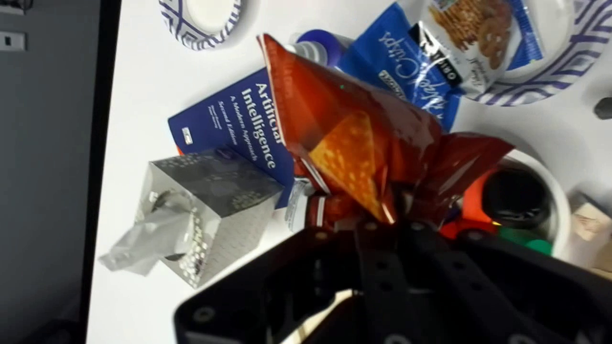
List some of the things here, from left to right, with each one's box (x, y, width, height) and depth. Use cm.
1. tissue box: [136, 148, 147, 140], 39.4 cm
2. patterned paper plate: [159, 0, 83, 51], 52.3 cm
3. blue book: [168, 68, 126, 140], 48.2 cm
4. purple bottle: [295, 29, 58, 38], 30.6 cm
5. patterned paper plate: [473, 0, 139, 107], 31.9 cm
6. black round object: [482, 169, 68, 60], 32.2 cm
7. white bowl: [504, 150, 67, 108], 32.6 cm

